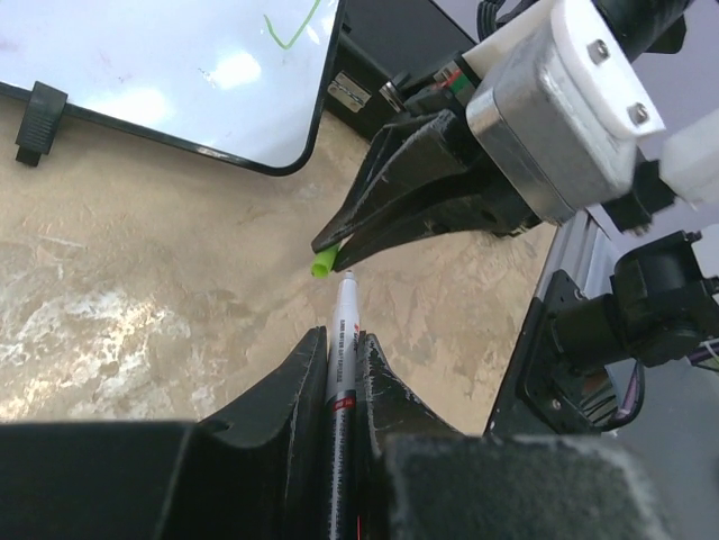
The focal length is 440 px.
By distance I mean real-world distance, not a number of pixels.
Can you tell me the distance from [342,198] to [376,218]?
14.0 cm

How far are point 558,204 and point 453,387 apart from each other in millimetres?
243

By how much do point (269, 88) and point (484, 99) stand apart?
0.188m

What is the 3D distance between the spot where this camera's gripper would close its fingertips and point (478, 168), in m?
0.087

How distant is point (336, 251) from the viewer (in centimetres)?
24.6

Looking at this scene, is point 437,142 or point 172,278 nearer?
point 437,142

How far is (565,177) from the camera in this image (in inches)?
4.44

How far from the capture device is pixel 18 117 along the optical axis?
0.738 ft

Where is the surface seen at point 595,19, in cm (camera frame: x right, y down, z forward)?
(5.9, -6.5, 11.1)

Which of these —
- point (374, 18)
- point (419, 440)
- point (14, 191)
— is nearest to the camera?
point (419, 440)

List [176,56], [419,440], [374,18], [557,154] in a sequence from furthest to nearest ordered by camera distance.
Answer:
1. [374,18]
2. [176,56]
3. [557,154]
4. [419,440]

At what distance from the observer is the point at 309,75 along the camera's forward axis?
0.274 m

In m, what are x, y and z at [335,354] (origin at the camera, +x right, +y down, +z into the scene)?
(-0.009, 0.022, 0.120)

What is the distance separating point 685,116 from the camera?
21.00 inches

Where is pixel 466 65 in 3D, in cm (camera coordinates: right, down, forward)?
(3.7, -7.8, 16.3)

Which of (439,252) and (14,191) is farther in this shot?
(439,252)

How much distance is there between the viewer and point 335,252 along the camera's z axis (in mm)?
246

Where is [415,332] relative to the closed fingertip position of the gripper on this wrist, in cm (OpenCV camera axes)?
(4.5, 2.1, 18.9)

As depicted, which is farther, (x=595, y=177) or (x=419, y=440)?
(x=595, y=177)

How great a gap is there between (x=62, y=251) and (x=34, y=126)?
59 millimetres

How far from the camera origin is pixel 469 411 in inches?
13.32

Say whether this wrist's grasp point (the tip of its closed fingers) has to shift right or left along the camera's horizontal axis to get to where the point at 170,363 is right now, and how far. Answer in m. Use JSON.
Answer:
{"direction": "left", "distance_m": 0.092}

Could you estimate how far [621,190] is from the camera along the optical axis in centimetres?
10.9

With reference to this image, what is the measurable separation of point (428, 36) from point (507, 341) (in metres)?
0.309

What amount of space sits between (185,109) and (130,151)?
47 mm

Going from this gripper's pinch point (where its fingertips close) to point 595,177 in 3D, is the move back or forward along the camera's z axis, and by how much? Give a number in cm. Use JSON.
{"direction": "back", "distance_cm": 3.9}

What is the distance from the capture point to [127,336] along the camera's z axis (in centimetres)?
21.4
